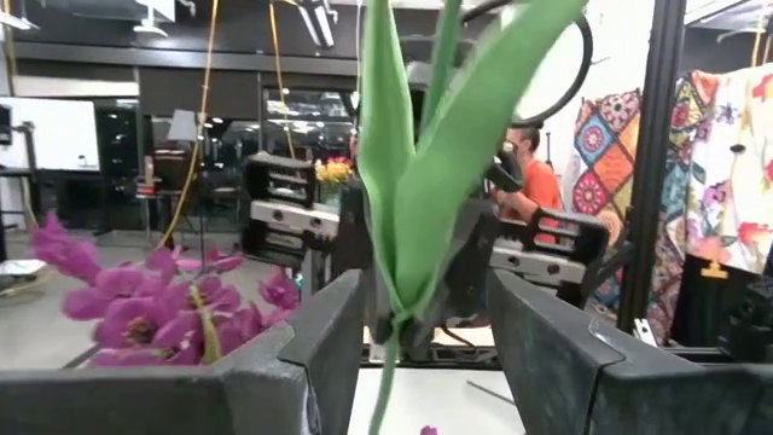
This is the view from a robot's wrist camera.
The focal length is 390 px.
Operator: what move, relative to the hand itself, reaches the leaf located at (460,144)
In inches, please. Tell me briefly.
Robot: Estimate: 0.2 inches right, 1.6 inches up and 0.2 inches back.
